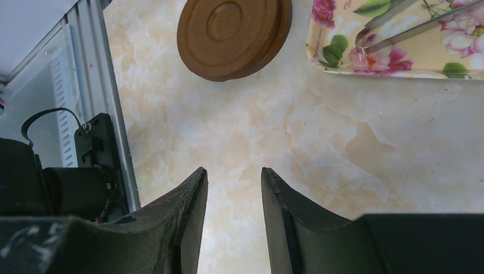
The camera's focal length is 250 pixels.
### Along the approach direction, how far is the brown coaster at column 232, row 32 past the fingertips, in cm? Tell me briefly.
Looks like 14.0 cm.

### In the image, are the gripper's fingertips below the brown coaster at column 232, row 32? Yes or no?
Yes.

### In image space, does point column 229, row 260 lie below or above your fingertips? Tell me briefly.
Point column 229, row 260 appears below the fingertips in the image.

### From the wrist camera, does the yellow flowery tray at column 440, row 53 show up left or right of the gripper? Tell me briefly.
From what I can see, right.

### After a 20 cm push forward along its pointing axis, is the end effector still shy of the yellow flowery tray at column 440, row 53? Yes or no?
No

